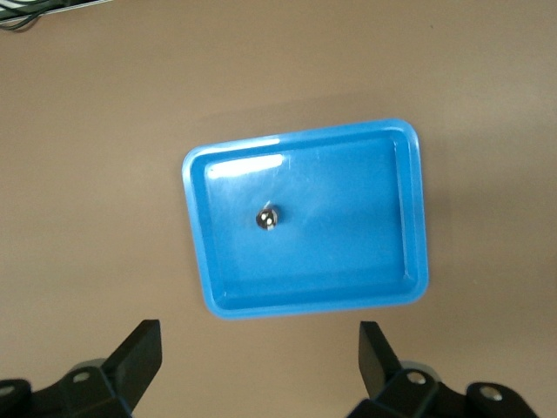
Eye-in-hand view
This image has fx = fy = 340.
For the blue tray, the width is 334 millimeters.
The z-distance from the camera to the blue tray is 511 millimeters.
